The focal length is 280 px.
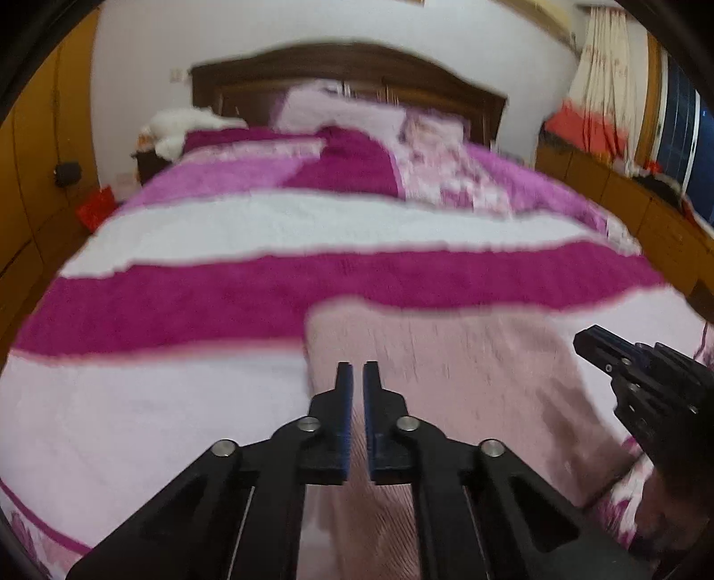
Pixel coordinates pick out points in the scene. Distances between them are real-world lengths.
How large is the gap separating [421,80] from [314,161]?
1.234 meters

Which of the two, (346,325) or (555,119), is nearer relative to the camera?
(346,325)

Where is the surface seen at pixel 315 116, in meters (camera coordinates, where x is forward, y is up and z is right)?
(1.195, 0.956, -0.219)

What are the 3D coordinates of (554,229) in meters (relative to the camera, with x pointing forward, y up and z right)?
(0.495, 0.161, 0.448)

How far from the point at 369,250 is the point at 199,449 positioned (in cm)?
32.6

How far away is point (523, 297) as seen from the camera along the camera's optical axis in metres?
0.328

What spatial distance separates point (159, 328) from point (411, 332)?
0.837ft

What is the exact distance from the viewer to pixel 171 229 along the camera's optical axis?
16.31 inches

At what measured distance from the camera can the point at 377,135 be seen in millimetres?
1207

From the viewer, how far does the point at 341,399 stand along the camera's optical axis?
0.303ft

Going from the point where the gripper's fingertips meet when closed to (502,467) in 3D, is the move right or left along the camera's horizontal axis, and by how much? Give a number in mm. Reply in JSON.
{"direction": "right", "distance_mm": 39}

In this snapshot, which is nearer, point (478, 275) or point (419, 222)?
point (478, 275)

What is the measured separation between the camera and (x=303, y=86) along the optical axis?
1.175 m

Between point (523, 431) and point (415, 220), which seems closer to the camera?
point (523, 431)

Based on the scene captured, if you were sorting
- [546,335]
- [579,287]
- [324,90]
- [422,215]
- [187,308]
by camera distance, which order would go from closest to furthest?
[546,335], [187,308], [579,287], [422,215], [324,90]

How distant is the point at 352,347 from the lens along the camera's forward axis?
0.204 meters

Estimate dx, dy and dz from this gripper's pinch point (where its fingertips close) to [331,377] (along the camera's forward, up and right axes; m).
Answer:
(0.055, -0.020, -0.018)

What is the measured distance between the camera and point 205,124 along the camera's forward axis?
41.95 inches

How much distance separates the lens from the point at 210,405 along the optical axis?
0.608 feet

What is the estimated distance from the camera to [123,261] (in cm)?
32.4

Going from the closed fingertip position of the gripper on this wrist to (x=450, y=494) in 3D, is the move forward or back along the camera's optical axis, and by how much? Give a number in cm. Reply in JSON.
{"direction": "back", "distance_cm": 8.1}

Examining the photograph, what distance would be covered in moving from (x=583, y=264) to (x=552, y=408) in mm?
394

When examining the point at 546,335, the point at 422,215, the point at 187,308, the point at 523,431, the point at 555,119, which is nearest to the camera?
the point at 523,431

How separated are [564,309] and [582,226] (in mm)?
409

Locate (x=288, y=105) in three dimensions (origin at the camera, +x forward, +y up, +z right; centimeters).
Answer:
(117.1, 104.4, -36.8)

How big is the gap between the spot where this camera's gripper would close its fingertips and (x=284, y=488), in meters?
0.081

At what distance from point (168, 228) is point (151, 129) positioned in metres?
1.316
